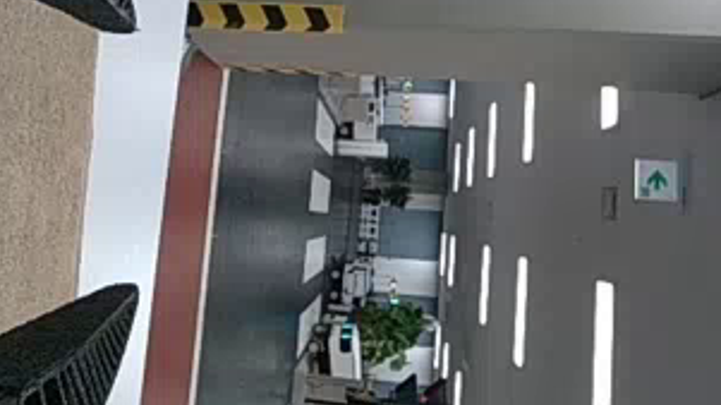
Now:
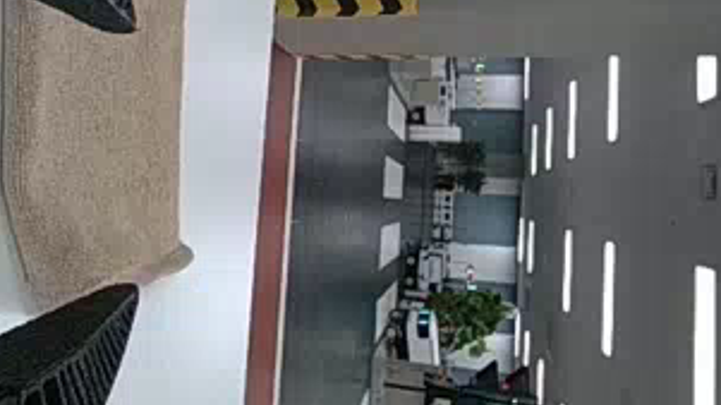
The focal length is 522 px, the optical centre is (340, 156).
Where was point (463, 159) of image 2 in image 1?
[389, 174]
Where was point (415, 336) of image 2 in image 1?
[337, 351]
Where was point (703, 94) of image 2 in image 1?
[605, 122]
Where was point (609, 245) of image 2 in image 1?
[522, 261]
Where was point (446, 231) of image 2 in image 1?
[371, 245]
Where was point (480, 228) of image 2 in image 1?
[404, 243]
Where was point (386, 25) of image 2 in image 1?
[313, 41]
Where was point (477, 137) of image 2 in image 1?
[404, 154]
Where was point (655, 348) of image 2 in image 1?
[560, 358]
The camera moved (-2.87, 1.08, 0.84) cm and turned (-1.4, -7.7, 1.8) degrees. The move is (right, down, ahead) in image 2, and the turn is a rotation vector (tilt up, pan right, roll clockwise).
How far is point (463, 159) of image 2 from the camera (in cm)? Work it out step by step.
Match in image 1: (389, 174)
Lens distortion: small
Corrected for the turn = (389, 174) rotated by (1.4, 7.7, -1.8) degrees = (461, 159)
Disparity in x = 461 - 463 = -2 px, too small to triangulate
Estimated depth ≈ 1344.1 cm
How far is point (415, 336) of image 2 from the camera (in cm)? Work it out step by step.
Match in image 1: (337, 351)
Lens distortion: small
Corrected for the turn = (337, 351) rotated by (1.4, 7.7, -1.8) degrees = (413, 337)
Disparity in x = 413 - 415 = -2 px, too small to triangulate
Estimated depth ≈ 705.3 cm
